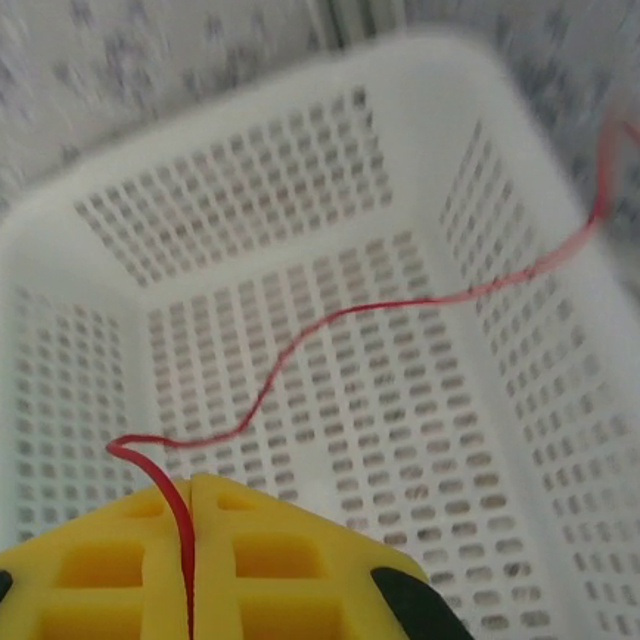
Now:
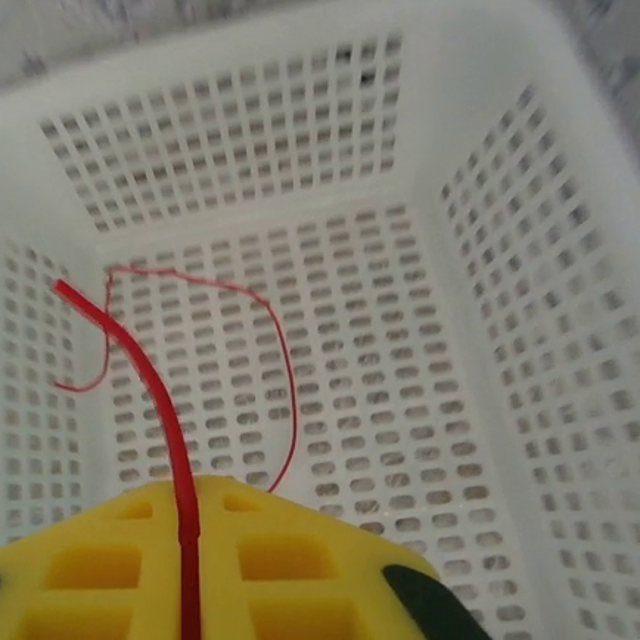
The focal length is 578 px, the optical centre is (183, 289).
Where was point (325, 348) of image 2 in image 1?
[343, 373]
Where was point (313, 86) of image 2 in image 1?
[297, 142]
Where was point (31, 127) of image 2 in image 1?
[67, 210]
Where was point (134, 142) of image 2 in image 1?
[155, 208]
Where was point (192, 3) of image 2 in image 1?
[200, 79]
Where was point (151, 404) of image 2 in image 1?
[193, 435]
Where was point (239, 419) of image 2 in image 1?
[270, 443]
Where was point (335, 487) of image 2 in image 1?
[359, 502]
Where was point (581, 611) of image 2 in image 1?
[599, 613]
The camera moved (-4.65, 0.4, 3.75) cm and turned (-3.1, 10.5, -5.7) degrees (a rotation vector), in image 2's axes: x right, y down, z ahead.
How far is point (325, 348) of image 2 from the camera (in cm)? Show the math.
In image 1: (343, 373)
Lens distortion: small
Corrected for the turn = (343, 373) rotated by (3.1, -10.5, 5.7) degrees = (226, 349)
Parallax in x = 226 - 325 = -99 px
Pixels from centre = 226 - 183 = 43 px
Depth = (focal length * move right - pixels from centre * move ahead) / parallax = (578 * (-4.65) - 43 * 3.75) / (-99) = (-2687.7 - 161.25) / (-99) = -2848.95 / (-99) = 28.8 cm
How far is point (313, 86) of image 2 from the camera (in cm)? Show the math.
In image 1: (297, 142)
Lens distortion: small
Corrected for the turn = (297, 142) rotated by (3.1, -10.5, 5.7) degrees = (206, 119)
Parallax in x = 206 - 313 = -107 px
Pixels from centre = 206 - 183 = 23 px
Depth = (focal length * move right - pixels from centre * move ahead) / parallax = (578 * (-4.65) - 23 * 3.75) / (-107) = (-2687.7 - 86.25) / (-107) = -2773.95 / (-107) = 25.9 cm
